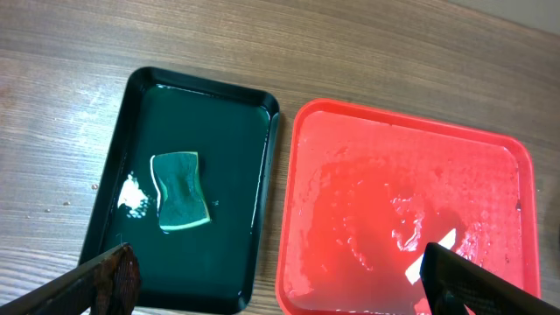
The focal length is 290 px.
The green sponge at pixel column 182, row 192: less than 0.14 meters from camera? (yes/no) No.
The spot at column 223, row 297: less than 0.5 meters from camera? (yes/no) Yes.
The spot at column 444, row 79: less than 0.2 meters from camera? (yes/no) No.
